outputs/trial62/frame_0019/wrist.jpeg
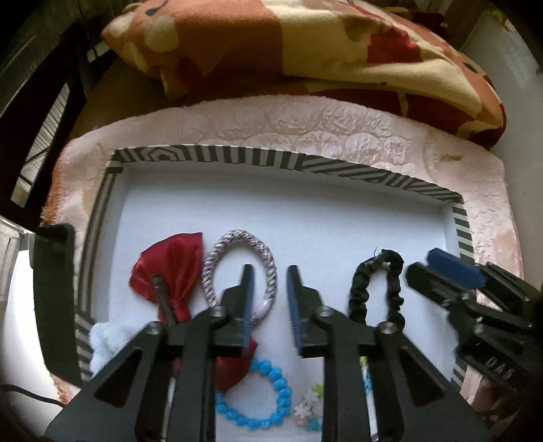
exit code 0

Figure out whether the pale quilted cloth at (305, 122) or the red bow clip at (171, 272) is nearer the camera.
The red bow clip is in front.
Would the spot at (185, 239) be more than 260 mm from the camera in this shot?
no
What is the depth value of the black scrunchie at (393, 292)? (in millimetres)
I'd estimate 136 mm.
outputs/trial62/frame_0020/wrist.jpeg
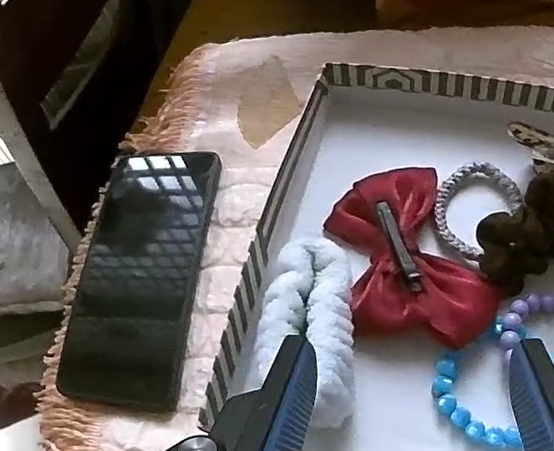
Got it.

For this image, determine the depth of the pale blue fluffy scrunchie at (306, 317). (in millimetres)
Depth: 221 mm.
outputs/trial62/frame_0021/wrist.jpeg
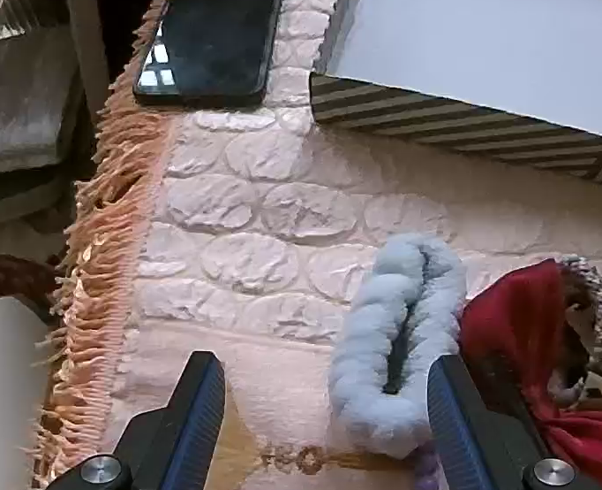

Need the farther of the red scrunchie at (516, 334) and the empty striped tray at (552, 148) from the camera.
I think the empty striped tray.
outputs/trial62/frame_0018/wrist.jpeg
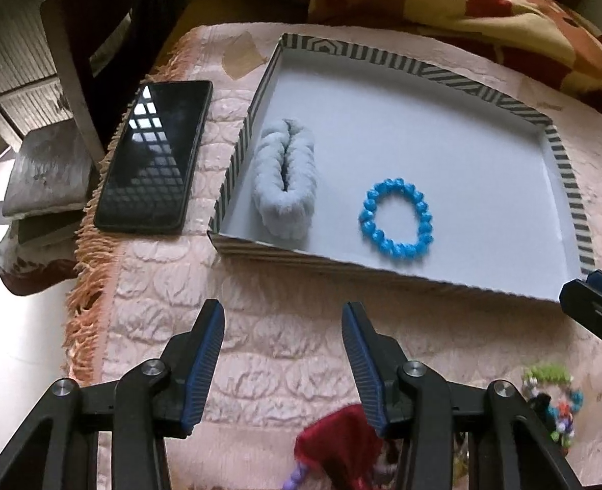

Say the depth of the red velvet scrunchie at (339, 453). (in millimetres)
139 mm from the camera.
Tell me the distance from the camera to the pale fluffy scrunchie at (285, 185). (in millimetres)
I'd say 183 mm.
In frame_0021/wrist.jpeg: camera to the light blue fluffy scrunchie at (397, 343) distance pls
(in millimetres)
The camera is 186 mm from the light blue fluffy scrunchie at (397, 343).
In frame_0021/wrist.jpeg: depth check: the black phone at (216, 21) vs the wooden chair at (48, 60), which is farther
My answer is the wooden chair.
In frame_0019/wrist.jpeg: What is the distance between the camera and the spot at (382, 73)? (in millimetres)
About 148 mm from the camera.
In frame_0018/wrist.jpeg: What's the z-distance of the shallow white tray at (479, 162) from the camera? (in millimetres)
260 mm or so.
